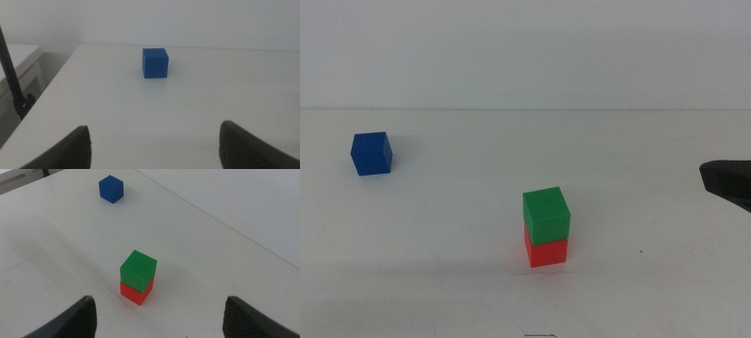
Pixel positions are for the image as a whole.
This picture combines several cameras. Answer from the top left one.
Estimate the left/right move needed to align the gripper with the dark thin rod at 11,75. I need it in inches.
Left: 11.2 inches.

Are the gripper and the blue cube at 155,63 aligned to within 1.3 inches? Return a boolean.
False

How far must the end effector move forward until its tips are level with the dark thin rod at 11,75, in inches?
12.3 inches.

